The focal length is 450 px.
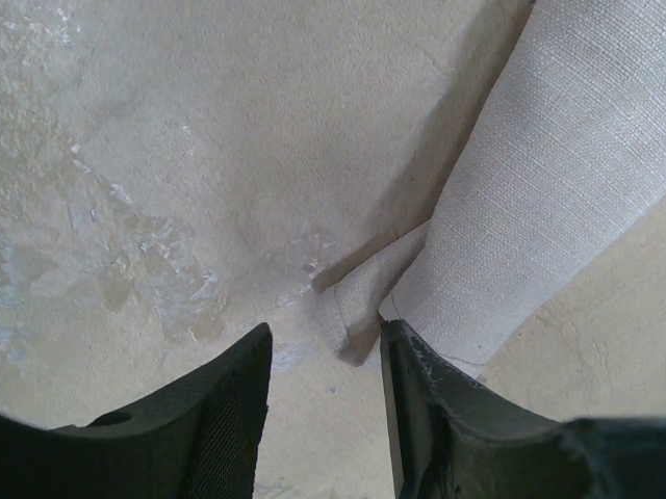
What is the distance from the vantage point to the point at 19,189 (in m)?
0.152

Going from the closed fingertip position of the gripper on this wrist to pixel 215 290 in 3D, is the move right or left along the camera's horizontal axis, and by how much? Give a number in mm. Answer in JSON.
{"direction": "left", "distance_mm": 46}

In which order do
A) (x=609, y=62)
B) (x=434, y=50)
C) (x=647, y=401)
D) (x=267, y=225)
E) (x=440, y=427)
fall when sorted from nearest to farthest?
(x=440, y=427) → (x=609, y=62) → (x=434, y=50) → (x=267, y=225) → (x=647, y=401)

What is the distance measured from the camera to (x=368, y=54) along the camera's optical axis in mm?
143

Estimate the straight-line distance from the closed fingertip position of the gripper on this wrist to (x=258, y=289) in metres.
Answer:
0.045

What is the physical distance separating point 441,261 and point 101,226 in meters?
0.119

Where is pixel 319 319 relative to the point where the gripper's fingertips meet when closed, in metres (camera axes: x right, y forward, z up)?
(-0.006, 0.039, -0.003)

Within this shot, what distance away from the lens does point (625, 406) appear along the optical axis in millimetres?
244

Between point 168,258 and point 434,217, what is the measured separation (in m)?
0.098

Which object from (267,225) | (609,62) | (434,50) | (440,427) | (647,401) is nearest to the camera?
(440,427)

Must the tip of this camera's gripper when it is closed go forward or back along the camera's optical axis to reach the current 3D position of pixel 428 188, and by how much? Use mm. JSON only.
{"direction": "forward", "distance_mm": 19}

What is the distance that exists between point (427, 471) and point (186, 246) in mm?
117

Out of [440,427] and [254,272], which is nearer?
[440,427]

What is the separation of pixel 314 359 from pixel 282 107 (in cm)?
10.9

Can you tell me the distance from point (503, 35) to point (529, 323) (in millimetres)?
127

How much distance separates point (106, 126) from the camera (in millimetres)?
145

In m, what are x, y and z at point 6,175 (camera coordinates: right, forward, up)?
(-0.105, 0.149, 0.024)

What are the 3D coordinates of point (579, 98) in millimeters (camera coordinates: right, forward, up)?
(71, 124, 44)

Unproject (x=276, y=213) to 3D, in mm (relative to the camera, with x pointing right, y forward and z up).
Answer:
(-21, 166, 13)

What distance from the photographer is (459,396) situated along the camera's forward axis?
0.086m

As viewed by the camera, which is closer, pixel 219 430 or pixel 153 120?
pixel 219 430

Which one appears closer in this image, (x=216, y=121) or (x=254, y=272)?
(x=216, y=121)

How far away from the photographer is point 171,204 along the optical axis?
0.524ft

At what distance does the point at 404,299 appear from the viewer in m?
0.162

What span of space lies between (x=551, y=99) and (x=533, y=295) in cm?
7.2

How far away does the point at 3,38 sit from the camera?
0.432ft

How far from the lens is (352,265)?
180mm
